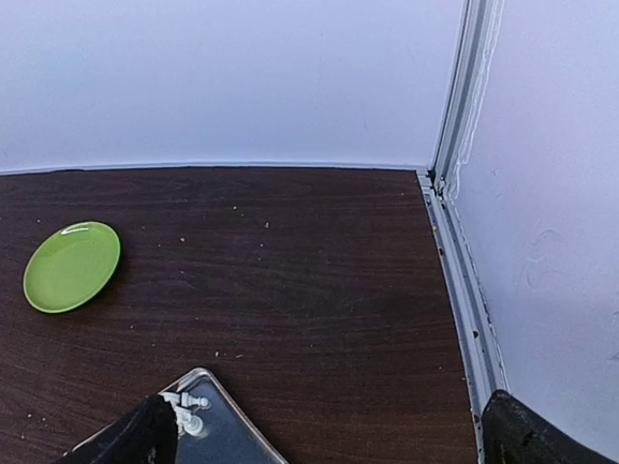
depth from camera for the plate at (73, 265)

Approx. 41.2 cm.

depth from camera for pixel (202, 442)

Approx. 27.9 cm.

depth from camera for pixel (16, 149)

Approx. 57.7 cm.

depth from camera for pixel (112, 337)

Approx. 35.2 cm.

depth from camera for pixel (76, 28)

Approx. 42.3 cm.

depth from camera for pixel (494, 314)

Approx. 38.7 cm.

